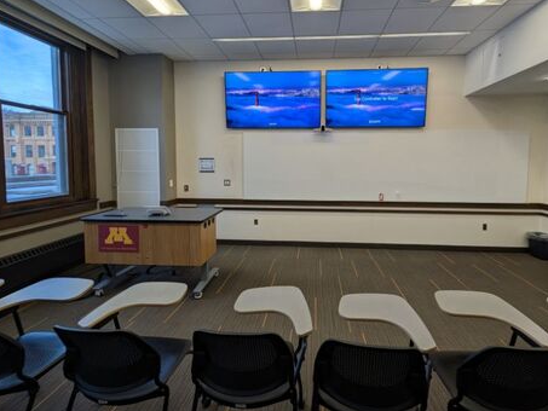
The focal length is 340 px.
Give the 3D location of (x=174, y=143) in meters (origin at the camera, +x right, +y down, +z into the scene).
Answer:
(-1.68, -1.07, 5.93)

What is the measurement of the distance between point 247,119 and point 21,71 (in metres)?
2.94

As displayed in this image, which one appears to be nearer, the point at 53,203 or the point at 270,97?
the point at 53,203

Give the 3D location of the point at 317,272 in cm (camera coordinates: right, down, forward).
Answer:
(60, 90, 454)

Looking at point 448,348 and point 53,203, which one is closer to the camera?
point 448,348

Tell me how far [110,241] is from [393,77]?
464 centimetres

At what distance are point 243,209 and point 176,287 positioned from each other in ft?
12.5

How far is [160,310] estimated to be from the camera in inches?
138

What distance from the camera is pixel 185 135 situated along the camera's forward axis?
19.5 feet

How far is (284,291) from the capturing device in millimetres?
2084

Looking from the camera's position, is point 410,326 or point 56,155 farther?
point 56,155

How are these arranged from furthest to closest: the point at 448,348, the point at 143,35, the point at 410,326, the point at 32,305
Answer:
the point at 143,35 → the point at 32,305 → the point at 448,348 → the point at 410,326

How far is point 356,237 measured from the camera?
18.7ft

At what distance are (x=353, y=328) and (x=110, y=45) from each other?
5099mm

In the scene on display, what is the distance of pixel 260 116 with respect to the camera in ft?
18.5

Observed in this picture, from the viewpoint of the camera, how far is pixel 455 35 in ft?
14.1

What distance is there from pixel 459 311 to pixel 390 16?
345 centimetres

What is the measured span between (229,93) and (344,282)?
3.56 metres

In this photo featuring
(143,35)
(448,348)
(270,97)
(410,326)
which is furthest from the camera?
(270,97)

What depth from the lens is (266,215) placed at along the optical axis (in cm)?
587

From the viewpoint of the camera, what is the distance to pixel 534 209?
520 centimetres

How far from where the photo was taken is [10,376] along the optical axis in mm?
1747

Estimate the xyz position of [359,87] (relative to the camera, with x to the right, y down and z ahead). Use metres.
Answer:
(1.39, -1.89, 5.33)
